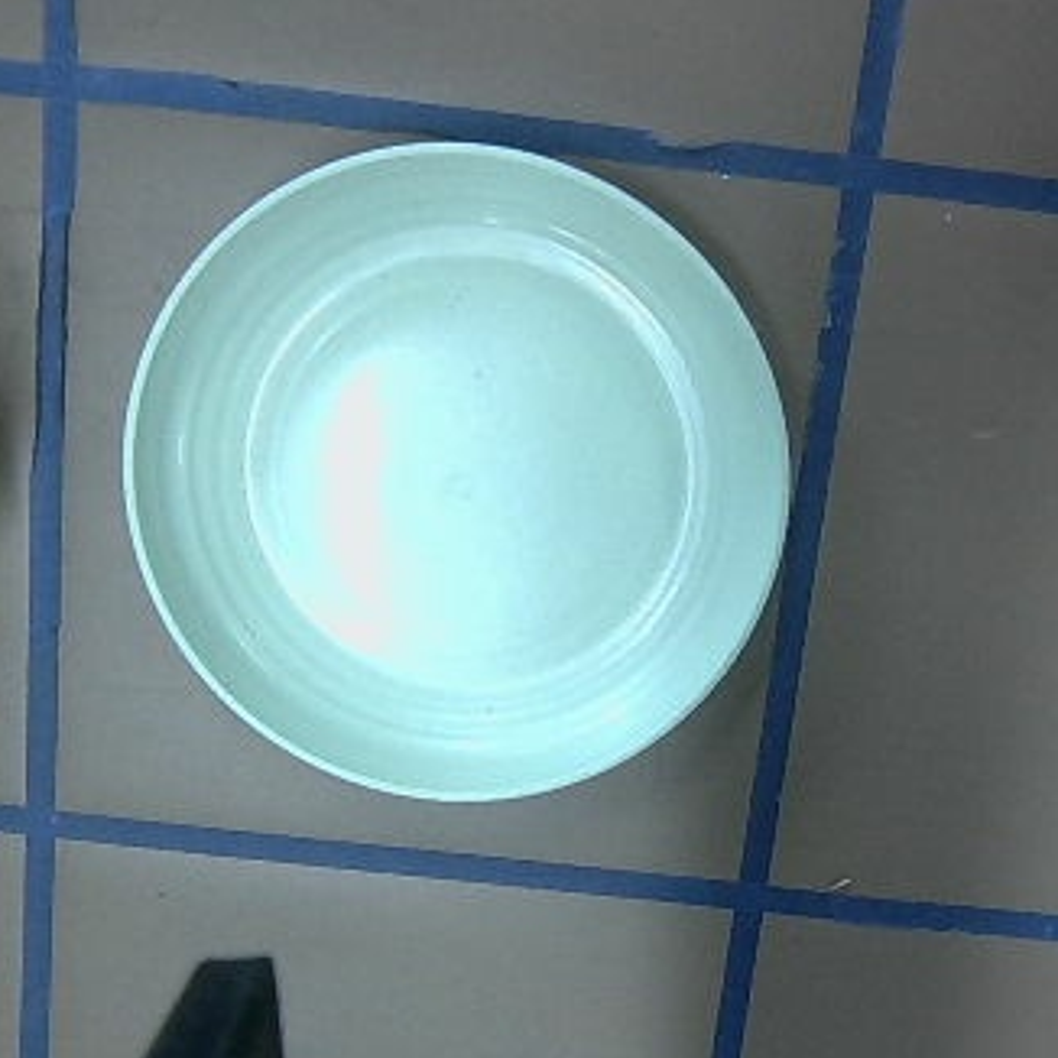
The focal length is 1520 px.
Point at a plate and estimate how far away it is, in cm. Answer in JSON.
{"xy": [455, 465], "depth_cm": 46.4}
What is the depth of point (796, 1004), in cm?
52.1
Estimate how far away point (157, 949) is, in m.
0.51
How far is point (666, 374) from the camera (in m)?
0.46
